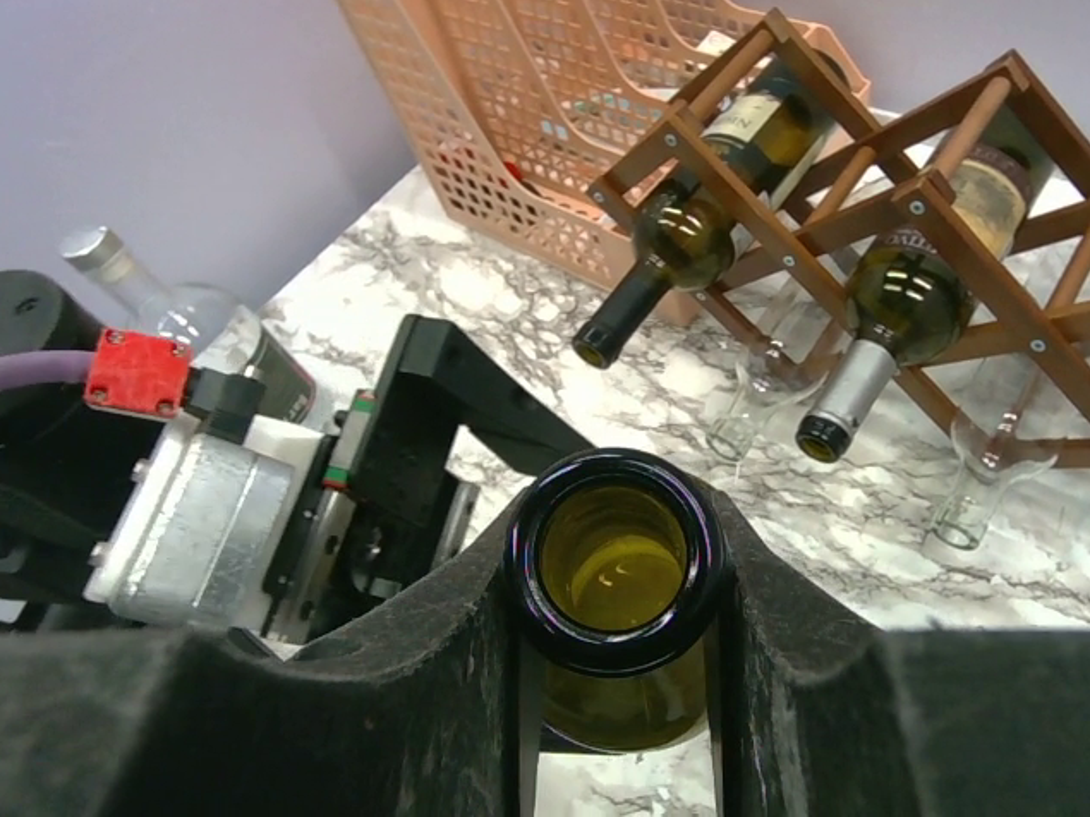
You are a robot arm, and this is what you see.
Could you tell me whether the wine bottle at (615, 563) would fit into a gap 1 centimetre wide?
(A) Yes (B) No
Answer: (B) No
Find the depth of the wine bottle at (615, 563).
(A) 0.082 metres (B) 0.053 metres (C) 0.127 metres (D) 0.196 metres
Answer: (C) 0.127 metres
